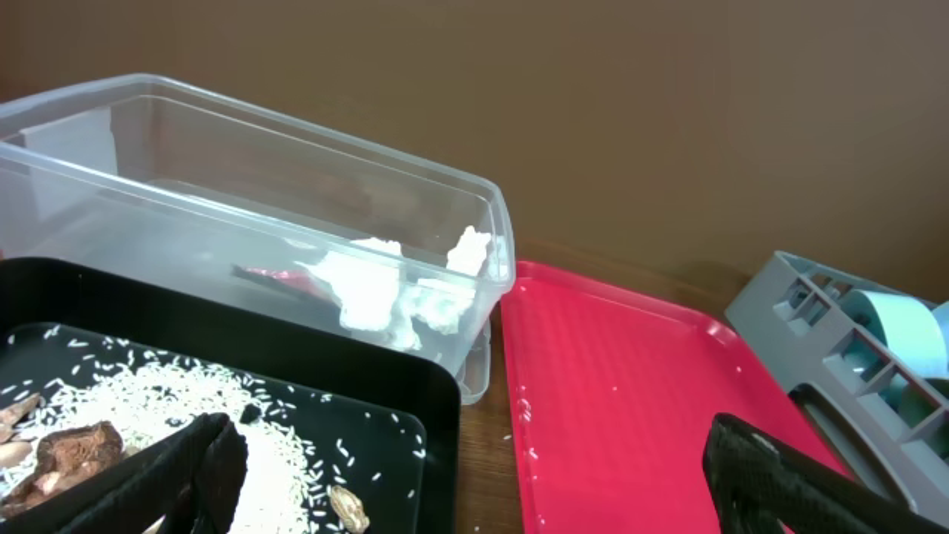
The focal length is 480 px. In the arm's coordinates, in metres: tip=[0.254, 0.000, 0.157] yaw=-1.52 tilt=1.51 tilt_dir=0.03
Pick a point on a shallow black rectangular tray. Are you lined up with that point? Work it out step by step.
Shallow black rectangular tray: pixel (54, 291)
Going straight down, the gripper lands: below the image
Gap right in the image ≈ -0.207 m
Gap up in the image ≈ 0.165 m
Image right, in the arm's axes = (cos(yaw), sin(yaw)) = (cos(-1.52), sin(-1.52)) = (0.051, -0.999)
Image up, in the arm's axes = (-sin(yaw), cos(yaw)) = (0.999, 0.051)
Move = gap right × image right + gap up × image up = -0.207 × (0.051, -0.999) + 0.165 × (0.999, 0.051) = (0.154, 0.215) m
Goal = tip + move = (0.254, 0.000) + (0.154, 0.215) = (0.408, 0.215) m
Length of the move = √(0.154² + 0.215²) = 0.264 m
Lined up (within 0.02 m)? 0.264 ≥ 0.02, so no
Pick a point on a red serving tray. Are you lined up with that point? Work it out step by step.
Red serving tray: pixel (627, 365)
Going straight down, the gripper lands: below the image
Gap right in the image ≈ 0.207 m
Gap up in the image ≈ 0.280 m
Image right, in the arm's axes = (cos(yaw), sin(yaw)) = (cos(-1.52), sin(-1.52)) = (0.051, -0.999)
Image up, in the arm's axes = (-sin(yaw), cos(yaw)) = (0.999, 0.051)
Move = gap right × image right + gap up × image up = 0.207 × (0.051, -0.999) + 0.280 × (0.999, 0.051) = (0.290, -0.193) m
Goal = tip + move = (0.254, 0.000) + (0.290, -0.193) = (0.544, -0.193) m
Length of the move = √(0.290² + (-0.193)²) = 0.348 m
Lined up (within 0.02 m)? 0.348 ≥ 0.02, so no
